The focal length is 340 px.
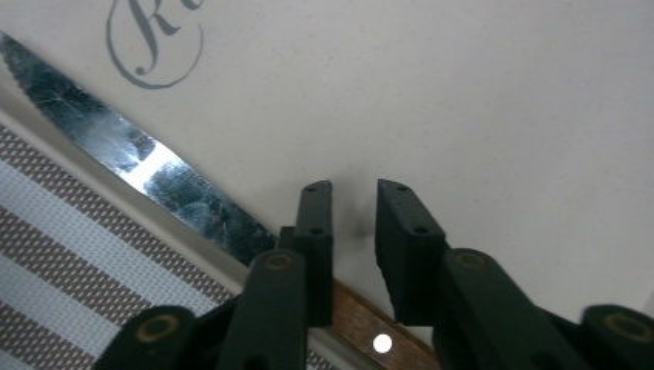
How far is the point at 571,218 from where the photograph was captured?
0.439ft

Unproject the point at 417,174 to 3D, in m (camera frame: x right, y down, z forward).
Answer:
(0.033, -0.004, 0.123)

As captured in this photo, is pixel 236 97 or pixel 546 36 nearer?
pixel 236 97

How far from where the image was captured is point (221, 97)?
112mm

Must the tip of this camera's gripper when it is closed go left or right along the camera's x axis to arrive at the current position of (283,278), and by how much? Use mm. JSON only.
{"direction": "left", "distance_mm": 18}

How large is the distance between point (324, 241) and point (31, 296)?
99mm

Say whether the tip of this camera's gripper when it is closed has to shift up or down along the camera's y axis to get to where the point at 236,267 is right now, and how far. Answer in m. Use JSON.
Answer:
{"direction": "down", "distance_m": 0.020}

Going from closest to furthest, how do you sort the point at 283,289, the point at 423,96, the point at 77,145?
the point at 283,289
the point at 77,145
the point at 423,96

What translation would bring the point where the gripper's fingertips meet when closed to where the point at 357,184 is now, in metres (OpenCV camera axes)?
(0.001, -0.008, 0.006)

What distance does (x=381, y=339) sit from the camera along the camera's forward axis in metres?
0.116

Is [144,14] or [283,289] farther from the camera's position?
[144,14]

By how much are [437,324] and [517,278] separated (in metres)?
0.076

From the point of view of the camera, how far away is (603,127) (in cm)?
13.7

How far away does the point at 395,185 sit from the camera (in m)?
0.094

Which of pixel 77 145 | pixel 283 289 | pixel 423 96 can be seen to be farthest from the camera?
pixel 423 96

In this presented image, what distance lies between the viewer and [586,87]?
0.136 m

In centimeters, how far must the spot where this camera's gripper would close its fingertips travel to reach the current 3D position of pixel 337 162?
1.7

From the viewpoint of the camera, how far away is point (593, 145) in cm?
13.6

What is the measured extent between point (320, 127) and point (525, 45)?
9.0 cm

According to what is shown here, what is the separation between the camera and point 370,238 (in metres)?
0.111

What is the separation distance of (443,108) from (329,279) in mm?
83

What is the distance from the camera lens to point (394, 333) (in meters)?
0.116

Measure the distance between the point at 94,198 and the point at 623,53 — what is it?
210 mm

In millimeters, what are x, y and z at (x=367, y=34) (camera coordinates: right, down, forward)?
(15, -55, 121)

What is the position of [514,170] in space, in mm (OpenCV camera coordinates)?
(73, -6, 130)

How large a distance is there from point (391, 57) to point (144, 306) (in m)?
0.120
